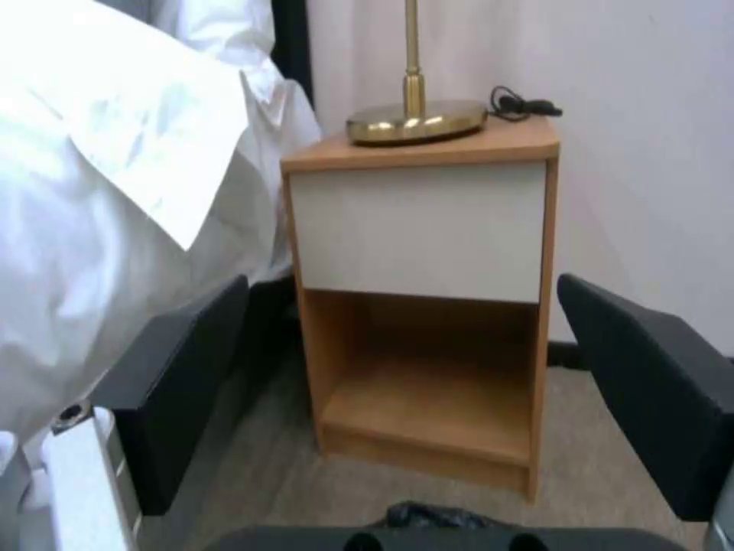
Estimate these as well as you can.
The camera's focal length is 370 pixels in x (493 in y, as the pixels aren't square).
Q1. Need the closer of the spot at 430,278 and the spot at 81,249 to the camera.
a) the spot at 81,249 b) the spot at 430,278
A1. a

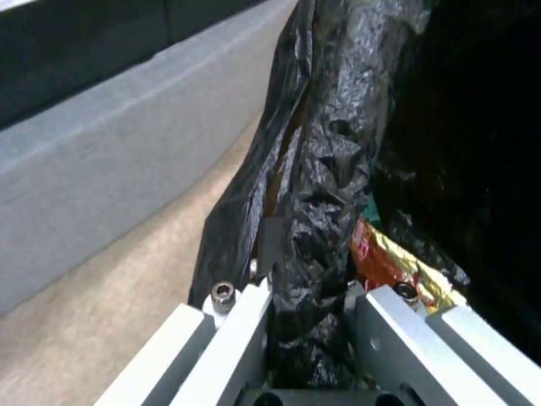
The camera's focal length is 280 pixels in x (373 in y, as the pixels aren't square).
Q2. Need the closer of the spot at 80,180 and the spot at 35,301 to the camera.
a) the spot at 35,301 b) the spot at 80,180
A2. b

